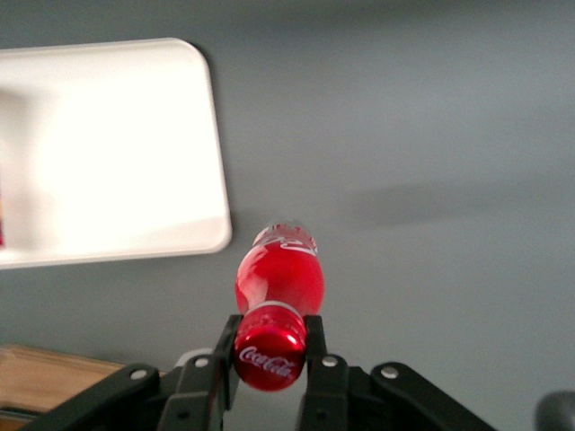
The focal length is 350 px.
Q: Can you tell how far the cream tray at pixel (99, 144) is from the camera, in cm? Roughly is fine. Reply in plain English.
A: That's 43 cm.
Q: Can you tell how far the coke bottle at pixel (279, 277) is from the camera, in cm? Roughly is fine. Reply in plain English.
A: That's 17 cm.
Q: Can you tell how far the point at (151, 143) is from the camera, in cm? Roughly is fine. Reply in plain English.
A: That's 43 cm.
